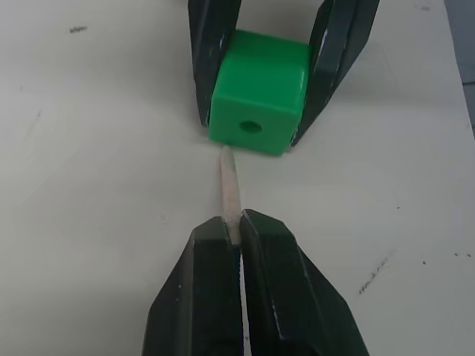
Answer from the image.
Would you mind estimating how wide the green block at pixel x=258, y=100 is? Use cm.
About 2.8 cm.
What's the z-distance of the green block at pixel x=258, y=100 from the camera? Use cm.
About 11.6 cm.
